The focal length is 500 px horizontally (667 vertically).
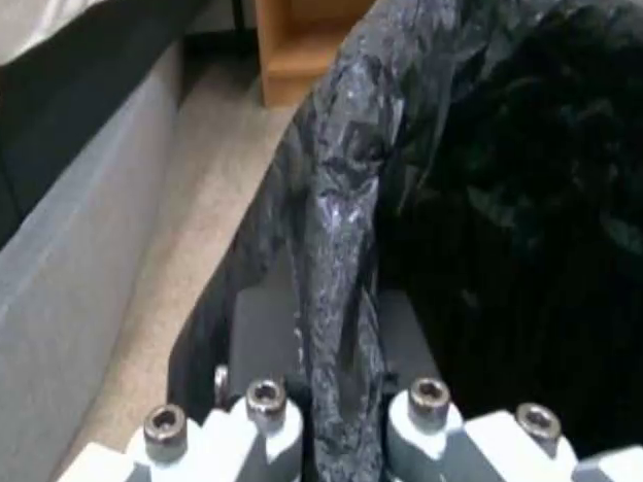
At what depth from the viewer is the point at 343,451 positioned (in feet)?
0.305

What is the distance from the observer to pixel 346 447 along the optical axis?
3.67 inches

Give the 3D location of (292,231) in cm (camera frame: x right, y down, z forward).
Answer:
(-0.8, -0.2, 12.8)

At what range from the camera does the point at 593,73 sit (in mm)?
170

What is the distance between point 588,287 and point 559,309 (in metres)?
0.012

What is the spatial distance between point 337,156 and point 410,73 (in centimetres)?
2.9

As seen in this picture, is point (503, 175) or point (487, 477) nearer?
point (487, 477)

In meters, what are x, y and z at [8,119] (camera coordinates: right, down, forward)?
(-0.308, -0.090, 0.465)

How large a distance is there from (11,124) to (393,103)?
481 millimetres

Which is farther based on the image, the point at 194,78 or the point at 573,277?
the point at 194,78

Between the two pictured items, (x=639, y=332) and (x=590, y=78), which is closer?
(x=590, y=78)

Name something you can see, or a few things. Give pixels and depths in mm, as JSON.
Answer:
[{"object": "black bag", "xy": [557, 180], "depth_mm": 190}]

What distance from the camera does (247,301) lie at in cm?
11.4

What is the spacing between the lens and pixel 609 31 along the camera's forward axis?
0.163 meters

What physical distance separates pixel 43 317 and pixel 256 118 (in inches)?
26.46

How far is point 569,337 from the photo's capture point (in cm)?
21.3

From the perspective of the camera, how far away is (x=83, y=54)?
58.6 cm

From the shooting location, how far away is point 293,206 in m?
0.129
